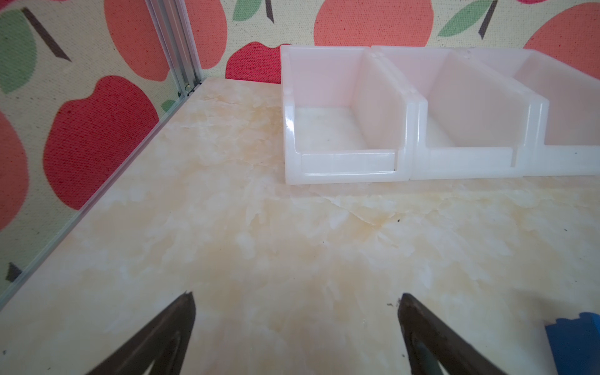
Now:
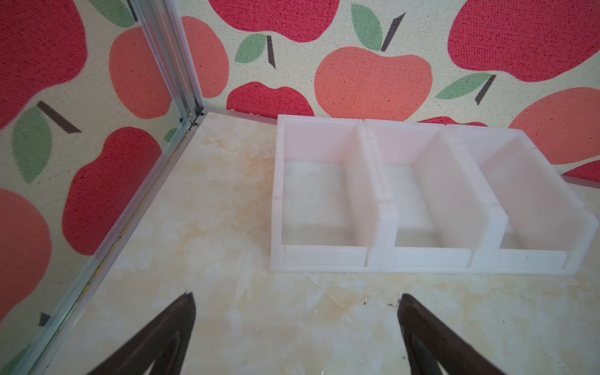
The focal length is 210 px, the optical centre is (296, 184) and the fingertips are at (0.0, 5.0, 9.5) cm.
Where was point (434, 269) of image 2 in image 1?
[473, 175]
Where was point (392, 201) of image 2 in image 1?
[416, 94]
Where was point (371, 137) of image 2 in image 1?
[381, 56]
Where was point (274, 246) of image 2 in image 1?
[288, 152]
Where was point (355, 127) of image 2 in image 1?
[362, 52]
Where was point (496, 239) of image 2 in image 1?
[539, 129]
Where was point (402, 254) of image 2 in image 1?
[435, 157]
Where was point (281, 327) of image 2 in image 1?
[303, 247]
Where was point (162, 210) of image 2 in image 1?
[158, 151]
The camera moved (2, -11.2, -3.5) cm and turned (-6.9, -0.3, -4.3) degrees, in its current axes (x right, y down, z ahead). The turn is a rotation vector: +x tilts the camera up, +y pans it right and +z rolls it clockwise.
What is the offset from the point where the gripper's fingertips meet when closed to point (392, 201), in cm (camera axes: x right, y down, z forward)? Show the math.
In image 1: (416, 94)
Lens distortion: small
Without the rotation = (416, 94) rotated by (6.9, 0.3, 4.3) degrees = (432, 72)
Parallax in y = 72 - 201 = -129 px
Pixels from centre = 72 - 184 = -112 px
Depth = (focal length * move down - pixels from centre * move ahead) / parallax = (210 * (-11.2) - (-112) * (-3.5)) / (-129) = (-2352 - 392) / (-129) = -2744 / (-129) = 21.3 cm
Right of the camera = (x - centre x) * depth / focal length = (392 - 296) * 21.3 / 210 = 9.7 cm
Down from the camera = (y - centre y) * depth / focal length = (201 - 184) * 21.3 / 210 = 1.7 cm
From the fingertips = (right, down, depth) - fingertips = (9.7, 1.7, 21.3) - (0.0, 5.0, 9.5) = (9.7, -3.3, 11.8) cm
Would the fingertips close on that exact spot? no
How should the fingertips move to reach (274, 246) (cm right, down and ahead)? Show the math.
In image 1: (288, 152)
Lens distortion: small
Without the rotation = (288, 152) rotated by (6.9, 0.3, 4.3) degrees = (292, 125)
Parallax in y = 125 - 246 = -121 px
Pixels from centre = 125 - 184 = -59 px
Depth = (focal length * move down - pixels from centre * move ahead) / parallax = (210 * (-11.2) - (-59) * (-3.5)) / (-121) = (-2352 - 206.5) / (-121) = -2558.5 / (-121) = 21.1 cm
Right of the camera: about -2.2 cm
Down from the camera: about 5.9 cm
From the fingertips = (right, down, depth) - fingertips = (-2.2, 5.9, 21.1) - (0.0, 5.0, 9.5) = (-2.2, 0.9, 11.6) cm
Would the fingertips close on that exact spot? no
